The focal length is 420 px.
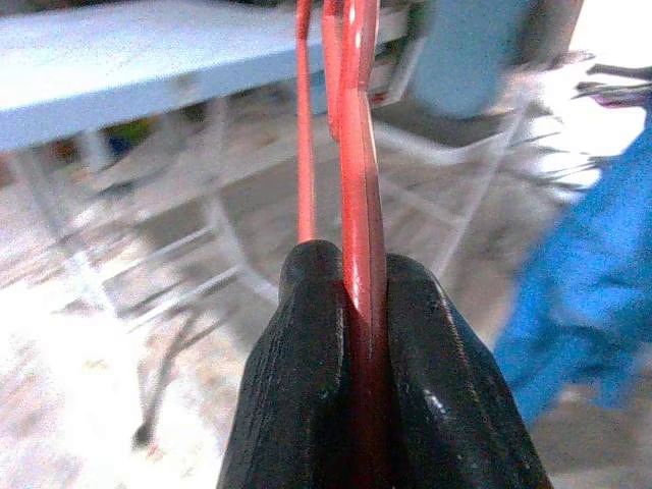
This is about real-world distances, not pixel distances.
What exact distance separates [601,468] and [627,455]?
61 millimetres

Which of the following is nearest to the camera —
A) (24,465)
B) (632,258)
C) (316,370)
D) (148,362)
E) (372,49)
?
(316,370)

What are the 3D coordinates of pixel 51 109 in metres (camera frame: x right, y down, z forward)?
(-0.302, -0.144, 0.446)

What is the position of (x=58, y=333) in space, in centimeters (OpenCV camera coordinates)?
(-70.2, 23.3, 106.5)

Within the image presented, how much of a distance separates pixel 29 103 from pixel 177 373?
0.705 metres

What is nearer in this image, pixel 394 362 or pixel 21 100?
pixel 394 362

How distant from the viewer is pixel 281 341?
0.064 meters

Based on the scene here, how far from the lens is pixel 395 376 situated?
0.062 m

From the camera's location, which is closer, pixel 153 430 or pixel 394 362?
pixel 394 362

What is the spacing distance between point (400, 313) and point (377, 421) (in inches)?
0.68

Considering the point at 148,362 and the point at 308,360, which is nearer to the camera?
the point at 308,360

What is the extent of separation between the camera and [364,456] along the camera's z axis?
0.063 metres

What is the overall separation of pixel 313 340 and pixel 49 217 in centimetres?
88.0

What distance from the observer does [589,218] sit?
1.459 feet

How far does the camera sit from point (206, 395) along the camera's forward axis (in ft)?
3.044

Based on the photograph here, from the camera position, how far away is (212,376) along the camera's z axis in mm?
966

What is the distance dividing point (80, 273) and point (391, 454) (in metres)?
0.995

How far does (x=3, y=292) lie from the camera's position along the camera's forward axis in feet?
3.886

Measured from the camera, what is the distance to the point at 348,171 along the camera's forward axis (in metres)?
0.088

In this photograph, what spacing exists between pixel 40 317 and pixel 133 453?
1.708 ft

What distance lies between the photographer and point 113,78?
0.500 m

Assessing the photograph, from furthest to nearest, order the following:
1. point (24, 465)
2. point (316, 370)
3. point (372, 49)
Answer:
1. point (24, 465)
2. point (372, 49)
3. point (316, 370)

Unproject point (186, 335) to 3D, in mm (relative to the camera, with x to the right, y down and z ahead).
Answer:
(-367, 236, 1058)
